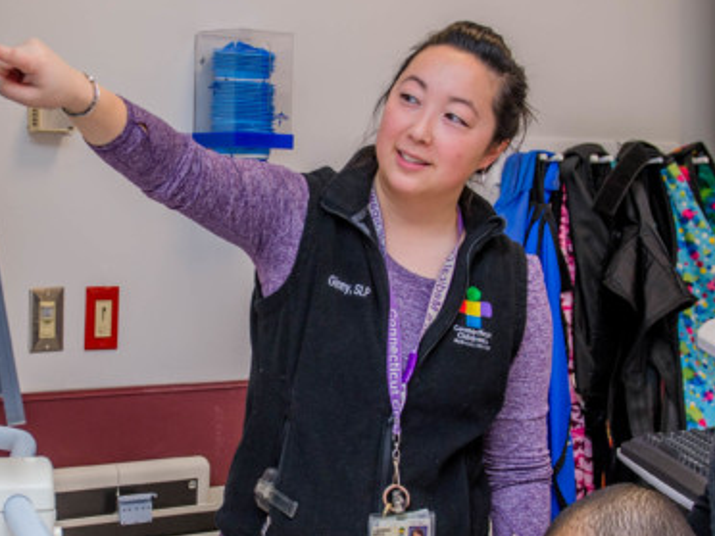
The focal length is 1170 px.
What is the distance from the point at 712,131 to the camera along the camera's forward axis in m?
3.45

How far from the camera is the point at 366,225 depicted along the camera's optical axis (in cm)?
161

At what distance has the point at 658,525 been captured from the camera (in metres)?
1.34

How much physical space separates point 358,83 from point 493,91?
1118 millimetres

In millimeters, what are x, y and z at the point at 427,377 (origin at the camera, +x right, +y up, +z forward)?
(96, -150, 1596)

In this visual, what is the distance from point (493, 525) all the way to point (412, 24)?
1.42 metres

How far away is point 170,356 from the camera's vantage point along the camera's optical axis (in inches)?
98.6

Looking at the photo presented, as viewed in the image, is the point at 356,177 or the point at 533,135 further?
the point at 533,135

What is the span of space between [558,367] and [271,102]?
928mm

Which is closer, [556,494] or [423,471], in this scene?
[423,471]

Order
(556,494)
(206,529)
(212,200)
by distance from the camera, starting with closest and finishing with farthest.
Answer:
(212,200) < (206,529) < (556,494)

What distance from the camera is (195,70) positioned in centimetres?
253

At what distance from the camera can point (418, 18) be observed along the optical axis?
2862 millimetres

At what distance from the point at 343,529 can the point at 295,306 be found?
0.30 m

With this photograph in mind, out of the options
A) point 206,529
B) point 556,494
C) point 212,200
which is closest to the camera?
point 212,200

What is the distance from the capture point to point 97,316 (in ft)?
7.89

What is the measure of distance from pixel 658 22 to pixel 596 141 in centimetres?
42

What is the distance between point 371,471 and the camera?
1557 mm

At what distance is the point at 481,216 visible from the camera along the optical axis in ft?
5.69

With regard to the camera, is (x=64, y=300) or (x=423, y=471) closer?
(x=423, y=471)

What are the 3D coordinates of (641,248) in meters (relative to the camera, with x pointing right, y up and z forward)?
(0.70, 0.05, 2.89)

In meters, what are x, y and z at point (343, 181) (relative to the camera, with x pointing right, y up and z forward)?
(-0.02, 0.12, 1.64)

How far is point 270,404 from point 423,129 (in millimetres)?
430
